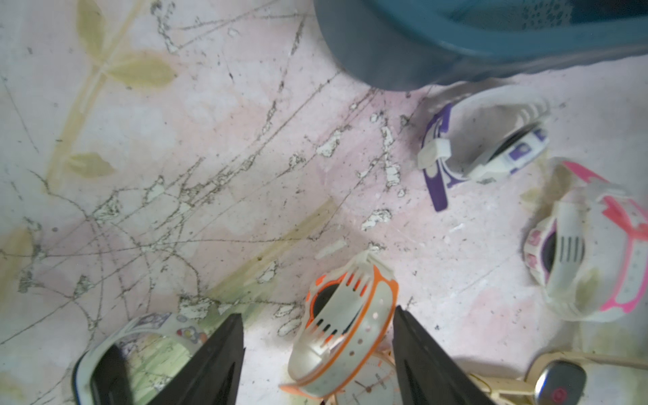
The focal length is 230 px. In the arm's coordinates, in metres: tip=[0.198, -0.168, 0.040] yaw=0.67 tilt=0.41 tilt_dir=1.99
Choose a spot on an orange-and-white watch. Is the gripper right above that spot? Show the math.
Orange-and-white watch: pixel (347, 316)
Where the gripper would land: (315, 304)
Gap right in the image ~ 0.012 m
Gap up in the image ~ 0.002 m
Image right, in the arm's axes = (cos(yaw), sin(yaw)) = (cos(0.67), sin(0.67)) = (0.784, 0.621)
Image up, in the arm's axes = (-sin(yaw), cos(yaw)) = (-0.621, 0.784)
Move = gap right * image right + gap up * image up = 0.012 * (0.784, 0.621) + 0.002 * (-0.621, 0.784) = (0.008, 0.009) m
Goal = tip + move = (0.198, -0.168) + (0.008, 0.009) = (0.206, -0.159) m
Distance to move = sqrt(0.008**2 + 0.009**2) = 0.012 m
Lined up (within 0.02 m)? 0.012 < 0.02, so yes
